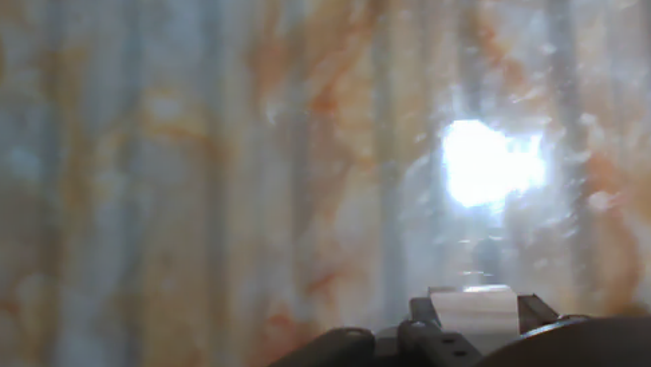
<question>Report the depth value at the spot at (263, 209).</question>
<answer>12.3 in</answer>
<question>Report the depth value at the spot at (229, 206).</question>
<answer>12.5 in</answer>
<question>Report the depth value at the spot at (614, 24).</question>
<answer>11.3 in</answer>
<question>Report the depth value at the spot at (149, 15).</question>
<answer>13.3 in</answer>
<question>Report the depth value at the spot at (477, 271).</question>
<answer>11.3 in</answer>
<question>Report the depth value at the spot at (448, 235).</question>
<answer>11.5 in</answer>
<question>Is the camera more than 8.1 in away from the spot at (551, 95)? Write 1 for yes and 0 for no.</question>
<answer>1</answer>
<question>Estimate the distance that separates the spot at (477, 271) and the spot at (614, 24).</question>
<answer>5.4 in</answer>
